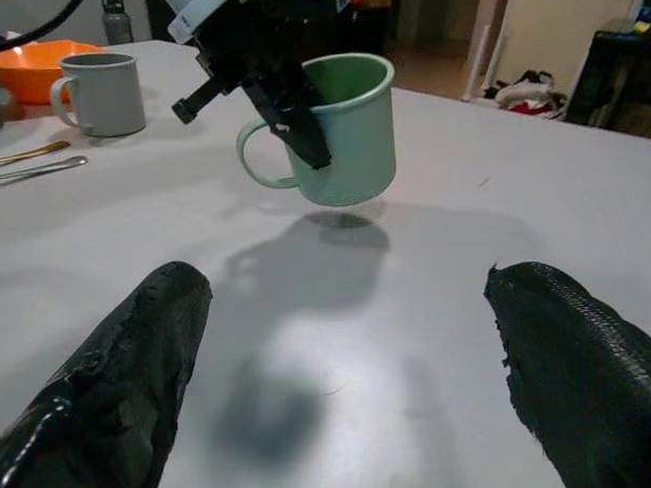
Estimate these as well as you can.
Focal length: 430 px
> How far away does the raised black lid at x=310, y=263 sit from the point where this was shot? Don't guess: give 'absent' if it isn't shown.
absent
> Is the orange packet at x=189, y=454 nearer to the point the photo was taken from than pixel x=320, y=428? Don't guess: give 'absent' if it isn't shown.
absent
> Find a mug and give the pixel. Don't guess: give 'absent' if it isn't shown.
x=341, y=126
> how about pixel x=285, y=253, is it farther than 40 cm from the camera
No.
